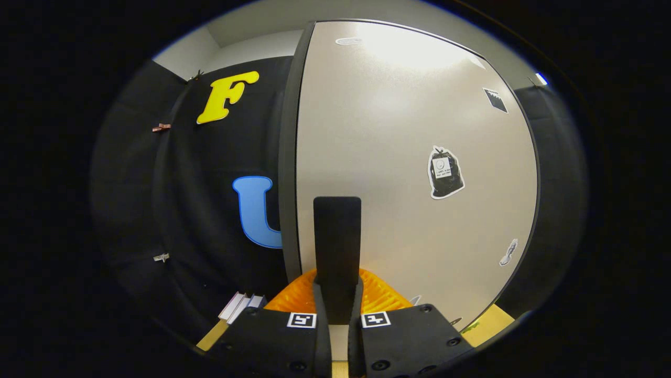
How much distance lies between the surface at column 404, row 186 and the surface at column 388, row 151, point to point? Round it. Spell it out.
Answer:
Four centimetres.
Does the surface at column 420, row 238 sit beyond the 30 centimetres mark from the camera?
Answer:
Nope.
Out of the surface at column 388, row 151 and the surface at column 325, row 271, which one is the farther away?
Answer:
The surface at column 388, row 151.
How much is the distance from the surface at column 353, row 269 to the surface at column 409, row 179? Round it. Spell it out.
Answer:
Ten centimetres.
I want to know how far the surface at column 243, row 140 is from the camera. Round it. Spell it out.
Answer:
Fifty-four centimetres.
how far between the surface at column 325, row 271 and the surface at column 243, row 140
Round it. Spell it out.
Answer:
Sixty-four centimetres.
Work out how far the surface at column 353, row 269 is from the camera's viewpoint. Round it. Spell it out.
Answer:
Ten centimetres.
